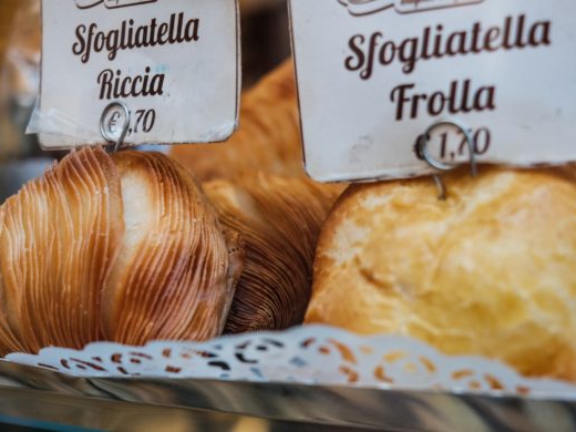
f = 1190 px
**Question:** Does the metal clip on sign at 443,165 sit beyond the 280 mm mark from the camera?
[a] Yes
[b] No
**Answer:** [a]

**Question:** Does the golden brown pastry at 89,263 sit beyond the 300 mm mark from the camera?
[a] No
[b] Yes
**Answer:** [b]

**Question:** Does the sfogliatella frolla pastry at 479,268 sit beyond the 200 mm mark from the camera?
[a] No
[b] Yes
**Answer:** [b]

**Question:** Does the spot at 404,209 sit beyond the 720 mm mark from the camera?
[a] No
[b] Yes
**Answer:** [a]

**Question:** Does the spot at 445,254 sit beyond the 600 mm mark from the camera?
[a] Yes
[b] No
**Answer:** [b]

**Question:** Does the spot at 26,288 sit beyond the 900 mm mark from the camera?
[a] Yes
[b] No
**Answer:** [b]

